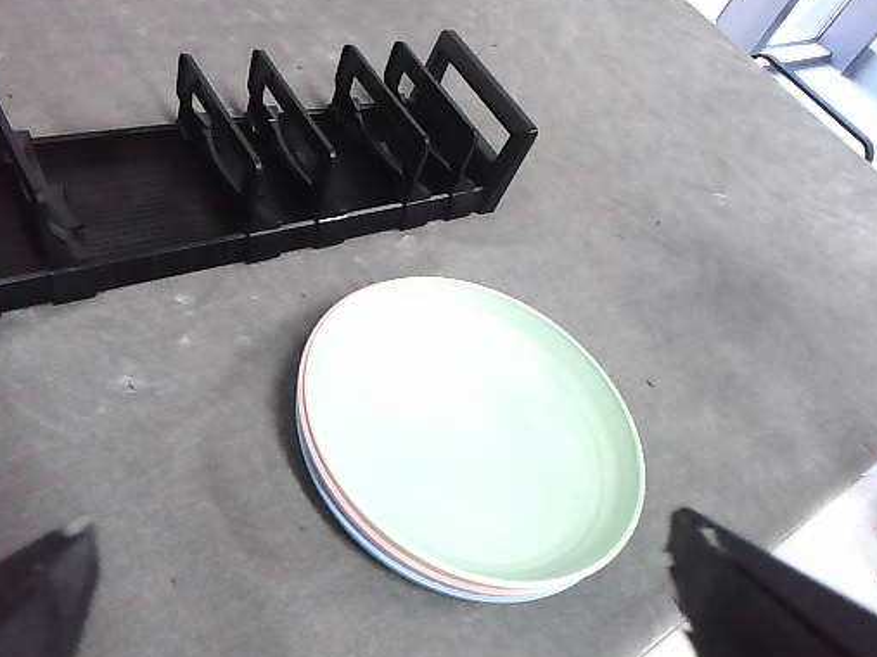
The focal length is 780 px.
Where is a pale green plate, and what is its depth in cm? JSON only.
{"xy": [478, 441], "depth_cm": 47.0}
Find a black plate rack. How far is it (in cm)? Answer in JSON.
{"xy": [12, 222], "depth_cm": 45.3}
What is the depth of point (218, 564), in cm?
38.0
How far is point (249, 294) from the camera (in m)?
0.49
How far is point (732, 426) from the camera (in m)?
0.56
